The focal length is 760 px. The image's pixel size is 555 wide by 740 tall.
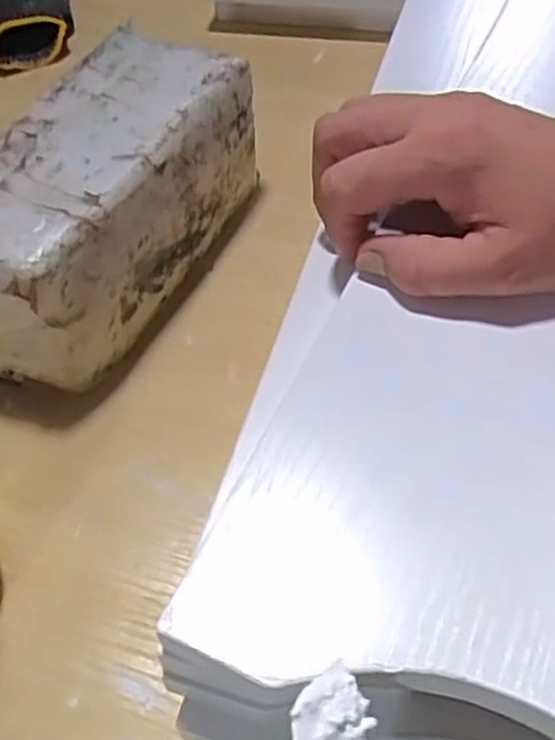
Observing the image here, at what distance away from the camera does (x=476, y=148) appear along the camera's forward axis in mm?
257

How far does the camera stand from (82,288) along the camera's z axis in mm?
359

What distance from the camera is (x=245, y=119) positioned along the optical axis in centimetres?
45.4

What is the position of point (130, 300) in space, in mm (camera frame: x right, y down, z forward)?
(-78, -37, 397)

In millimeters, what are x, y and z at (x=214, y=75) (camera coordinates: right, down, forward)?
(-36, -169, 423)

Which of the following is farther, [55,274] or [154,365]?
[154,365]

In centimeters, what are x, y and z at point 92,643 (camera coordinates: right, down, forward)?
(-8.0, 11.7, 33.1)

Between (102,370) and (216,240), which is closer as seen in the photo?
(102,370)

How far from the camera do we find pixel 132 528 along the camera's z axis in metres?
0.36

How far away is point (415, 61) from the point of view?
1.583 ft

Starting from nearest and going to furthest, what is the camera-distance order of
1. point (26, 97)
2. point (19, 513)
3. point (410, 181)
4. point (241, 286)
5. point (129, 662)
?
point (410, 181) < point (129, 662) < point (19, 513) < point (241, 286) < point (26, 97)

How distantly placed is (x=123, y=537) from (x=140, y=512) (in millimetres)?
14

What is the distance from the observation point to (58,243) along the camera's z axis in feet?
1.12

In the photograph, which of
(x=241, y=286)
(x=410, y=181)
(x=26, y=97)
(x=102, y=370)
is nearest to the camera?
(x=410, y=181)

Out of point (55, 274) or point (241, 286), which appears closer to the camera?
point (55, 274)

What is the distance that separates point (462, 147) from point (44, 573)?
10.07 inches

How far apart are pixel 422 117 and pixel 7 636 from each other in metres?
0.27

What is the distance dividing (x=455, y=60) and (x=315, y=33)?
0.21 meters

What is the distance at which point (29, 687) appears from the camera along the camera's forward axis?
319 millimetres

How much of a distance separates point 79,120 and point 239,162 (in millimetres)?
108

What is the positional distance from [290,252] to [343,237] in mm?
172

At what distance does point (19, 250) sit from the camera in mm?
336

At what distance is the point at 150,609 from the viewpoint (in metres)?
0.34
